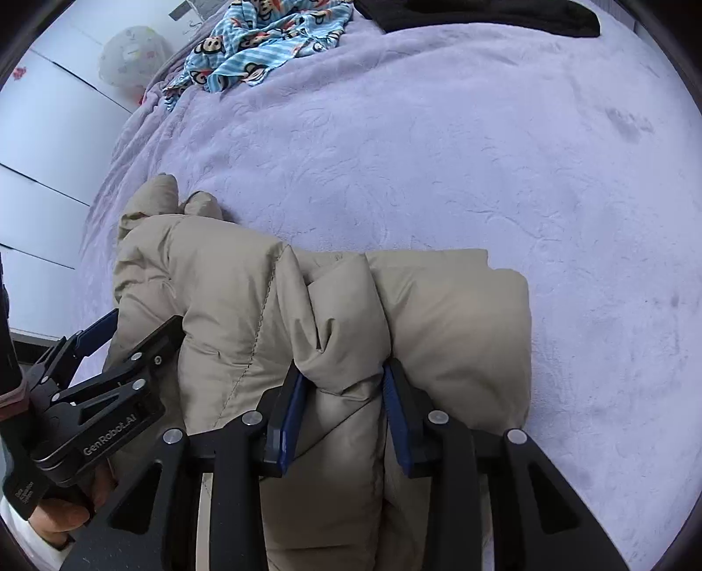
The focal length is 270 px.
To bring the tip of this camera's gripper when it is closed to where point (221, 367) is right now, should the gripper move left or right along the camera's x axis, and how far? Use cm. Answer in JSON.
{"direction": "left", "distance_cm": 6.2}

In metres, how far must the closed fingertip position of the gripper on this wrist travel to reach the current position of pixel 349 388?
0.025

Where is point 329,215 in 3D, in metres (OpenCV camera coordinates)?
(-0.012, -0.073, 0.220)

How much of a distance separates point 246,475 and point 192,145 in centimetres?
48.0

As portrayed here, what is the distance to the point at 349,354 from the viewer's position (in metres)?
0.098

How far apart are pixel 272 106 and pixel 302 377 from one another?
34.7 centimetres

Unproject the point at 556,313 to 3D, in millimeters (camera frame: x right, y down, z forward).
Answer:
(144, 8, 142)

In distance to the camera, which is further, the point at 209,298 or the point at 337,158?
the point at 337,158

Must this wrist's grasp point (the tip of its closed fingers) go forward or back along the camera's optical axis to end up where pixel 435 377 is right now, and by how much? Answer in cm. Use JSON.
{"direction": "back", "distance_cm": 2.9}

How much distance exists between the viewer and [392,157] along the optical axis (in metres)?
0.212

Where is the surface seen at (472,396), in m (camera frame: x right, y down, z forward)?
(0.050, 0.037, 0.093)

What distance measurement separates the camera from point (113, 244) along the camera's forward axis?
36.2 cm

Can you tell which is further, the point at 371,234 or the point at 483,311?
the point at 371,234

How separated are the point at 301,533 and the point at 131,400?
95 millimetres

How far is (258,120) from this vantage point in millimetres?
281

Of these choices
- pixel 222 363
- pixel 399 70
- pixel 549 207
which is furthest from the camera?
pixel 399 70

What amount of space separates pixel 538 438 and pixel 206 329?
0.216 m

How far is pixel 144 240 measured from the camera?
6.11 inches

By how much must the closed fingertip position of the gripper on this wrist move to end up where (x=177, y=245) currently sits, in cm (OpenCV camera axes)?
(-10.5, -7.1, 1.4)

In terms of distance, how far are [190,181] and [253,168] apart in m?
0.132

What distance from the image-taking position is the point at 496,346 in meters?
0.091

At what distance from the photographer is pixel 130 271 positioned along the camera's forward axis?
15.8 centimetres

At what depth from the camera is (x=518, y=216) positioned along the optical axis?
16.3 centimetres

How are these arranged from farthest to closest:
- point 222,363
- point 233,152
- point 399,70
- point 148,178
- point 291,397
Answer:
point 148,178 > point 233,152 > point 399,70 > point 222,363 > point 291,397

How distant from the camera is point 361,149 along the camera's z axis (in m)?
0.226

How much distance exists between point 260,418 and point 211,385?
0.065 metres

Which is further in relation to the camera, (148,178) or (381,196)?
(148,178)
